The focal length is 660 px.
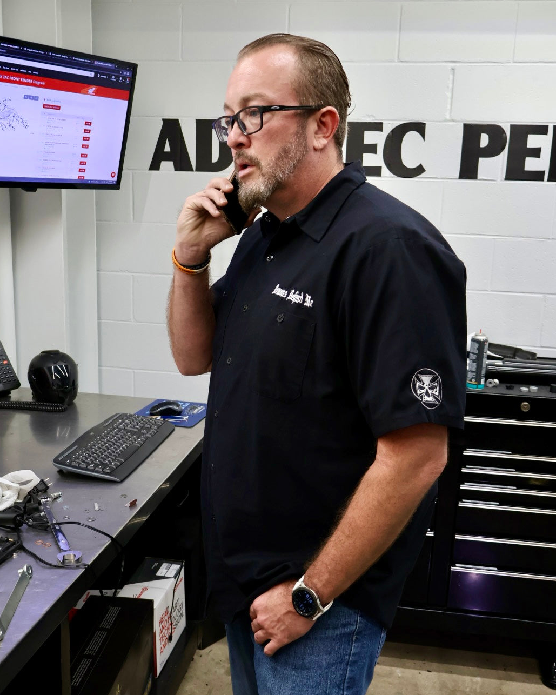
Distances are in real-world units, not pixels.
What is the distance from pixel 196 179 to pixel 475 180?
1.13 meters

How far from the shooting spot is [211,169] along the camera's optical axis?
2.75 meters

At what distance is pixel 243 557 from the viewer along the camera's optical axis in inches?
46.8

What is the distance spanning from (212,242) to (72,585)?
736 millimetres

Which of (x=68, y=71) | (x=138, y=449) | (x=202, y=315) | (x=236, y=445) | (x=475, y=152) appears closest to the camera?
(x=236, y=445)

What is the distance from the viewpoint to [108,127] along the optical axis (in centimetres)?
240

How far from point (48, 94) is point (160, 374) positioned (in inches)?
49.8

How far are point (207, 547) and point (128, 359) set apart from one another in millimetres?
1790

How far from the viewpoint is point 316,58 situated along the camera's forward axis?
3.87 feet

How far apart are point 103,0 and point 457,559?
8.45 feet

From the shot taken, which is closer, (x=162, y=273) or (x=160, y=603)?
(x=160, y=603)

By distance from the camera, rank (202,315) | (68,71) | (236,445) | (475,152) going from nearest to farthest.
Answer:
(236,445)
(202,315)
(68,71)
(475,152)

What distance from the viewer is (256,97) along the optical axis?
1.17 meters

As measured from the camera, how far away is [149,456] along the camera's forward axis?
1.76 meters

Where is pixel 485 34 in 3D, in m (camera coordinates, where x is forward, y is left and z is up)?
(2.49, -0.78, 1.18)

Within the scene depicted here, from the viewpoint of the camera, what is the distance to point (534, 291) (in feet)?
8.65

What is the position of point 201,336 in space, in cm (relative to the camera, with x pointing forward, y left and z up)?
(146, 17, 2)

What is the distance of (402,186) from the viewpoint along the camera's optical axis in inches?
104

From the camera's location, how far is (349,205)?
3.77 feet

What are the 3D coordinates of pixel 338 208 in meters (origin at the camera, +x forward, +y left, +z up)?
(1.15, -0.11, 0.24)

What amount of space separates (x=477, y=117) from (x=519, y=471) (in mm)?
1349

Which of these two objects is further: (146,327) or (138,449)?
(146,327)

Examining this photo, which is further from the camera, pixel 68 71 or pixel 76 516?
pixel 68 71
